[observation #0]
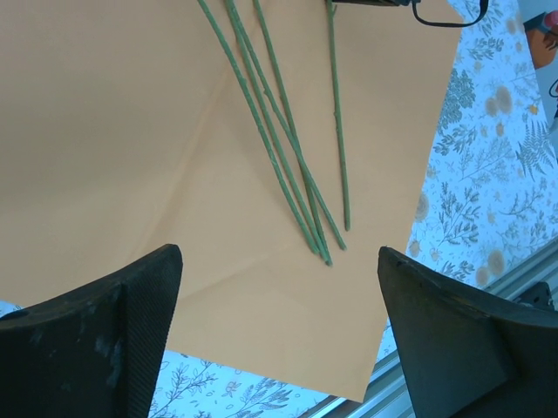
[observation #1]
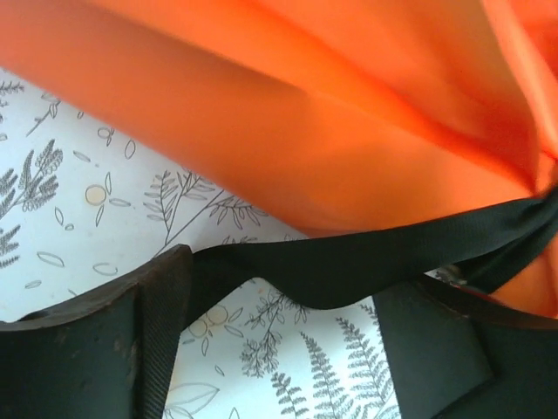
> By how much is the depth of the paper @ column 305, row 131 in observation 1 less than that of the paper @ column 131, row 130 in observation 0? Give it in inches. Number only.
6.8
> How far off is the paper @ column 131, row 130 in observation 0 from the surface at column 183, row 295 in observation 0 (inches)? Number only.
5.8
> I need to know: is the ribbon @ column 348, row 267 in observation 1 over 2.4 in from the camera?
Yes.
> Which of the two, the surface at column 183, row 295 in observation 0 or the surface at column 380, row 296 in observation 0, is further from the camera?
surface at column 380, row 296 in observation 0
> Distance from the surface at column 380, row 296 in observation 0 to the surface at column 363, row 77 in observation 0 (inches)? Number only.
10.4
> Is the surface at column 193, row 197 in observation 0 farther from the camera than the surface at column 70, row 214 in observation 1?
Yes.
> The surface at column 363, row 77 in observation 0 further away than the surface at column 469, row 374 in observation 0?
Yes.
